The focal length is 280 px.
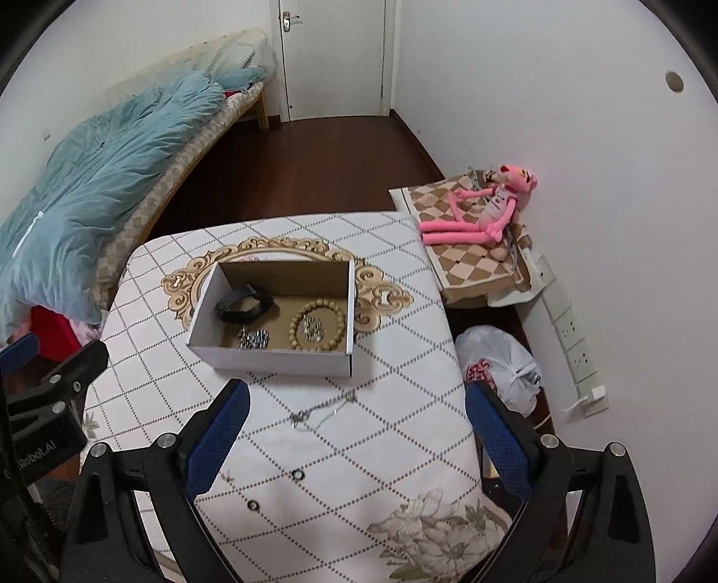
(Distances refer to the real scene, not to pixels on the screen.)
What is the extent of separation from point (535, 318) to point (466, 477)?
0.615m

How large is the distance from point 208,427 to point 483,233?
83.4 centimetres

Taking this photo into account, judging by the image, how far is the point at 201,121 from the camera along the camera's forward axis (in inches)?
31.11

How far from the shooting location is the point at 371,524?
21.7cm

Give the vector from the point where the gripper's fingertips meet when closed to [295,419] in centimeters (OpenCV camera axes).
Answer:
(-6.8, 9.0, 15.3)

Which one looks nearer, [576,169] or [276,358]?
[276,358]

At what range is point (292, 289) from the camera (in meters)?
0.361

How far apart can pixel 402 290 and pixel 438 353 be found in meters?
0.103

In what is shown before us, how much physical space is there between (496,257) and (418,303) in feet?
1.711

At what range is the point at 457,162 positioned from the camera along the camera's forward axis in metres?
1.055

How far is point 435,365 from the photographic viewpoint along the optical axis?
31.9 centimetres

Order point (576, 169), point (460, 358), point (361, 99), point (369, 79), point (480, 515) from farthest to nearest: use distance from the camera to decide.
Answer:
point (361, 99) → point (369, 79) → point (460, 358) → point (576, 169) → point (480, 515)

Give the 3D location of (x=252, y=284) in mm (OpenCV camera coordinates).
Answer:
(-138, -27, 350)

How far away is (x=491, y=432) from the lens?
83mm

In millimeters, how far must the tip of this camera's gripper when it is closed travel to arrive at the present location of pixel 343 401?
182

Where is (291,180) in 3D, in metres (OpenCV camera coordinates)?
(-0.342, -0.665, 1.337)

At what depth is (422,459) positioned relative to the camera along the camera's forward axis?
0.257 meters

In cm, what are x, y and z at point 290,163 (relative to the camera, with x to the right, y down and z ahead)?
(-39.2, -83.8, 145.2)

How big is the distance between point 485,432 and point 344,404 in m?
0.226

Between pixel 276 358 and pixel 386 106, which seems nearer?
pixel 276 358

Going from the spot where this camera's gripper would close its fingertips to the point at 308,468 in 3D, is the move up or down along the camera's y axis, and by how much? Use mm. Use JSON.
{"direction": "down", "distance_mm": 136}

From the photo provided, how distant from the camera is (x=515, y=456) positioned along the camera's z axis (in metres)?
0.065

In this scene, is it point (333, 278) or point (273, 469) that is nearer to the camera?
point (273, 469)

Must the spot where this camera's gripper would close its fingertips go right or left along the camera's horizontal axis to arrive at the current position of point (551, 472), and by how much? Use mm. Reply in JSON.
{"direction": "right", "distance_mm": 52}

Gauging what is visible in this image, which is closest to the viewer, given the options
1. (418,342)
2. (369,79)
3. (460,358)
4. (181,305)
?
(418,342)

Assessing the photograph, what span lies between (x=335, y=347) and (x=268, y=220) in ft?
0.920

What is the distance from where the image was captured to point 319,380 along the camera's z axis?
0.310m
